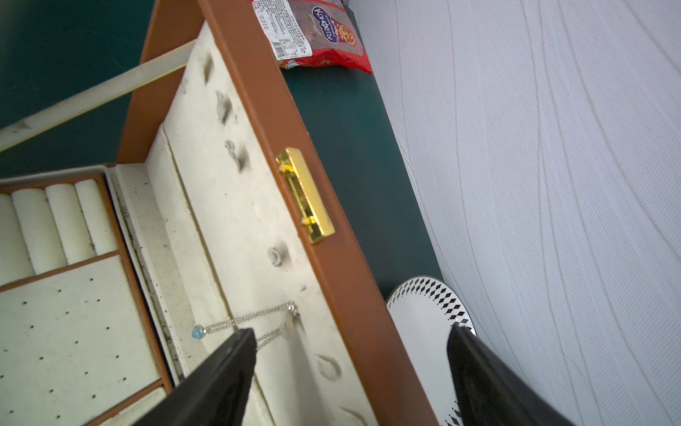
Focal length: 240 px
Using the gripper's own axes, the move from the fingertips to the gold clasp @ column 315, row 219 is 1.3 cm left, 4.5 cm up and 1.4 cm forward.
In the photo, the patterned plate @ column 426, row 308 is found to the right of the gripper.
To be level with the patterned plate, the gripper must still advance 22.4 cm.
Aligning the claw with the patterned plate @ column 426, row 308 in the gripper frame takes 12.7 cm right and 23.0 cm down.
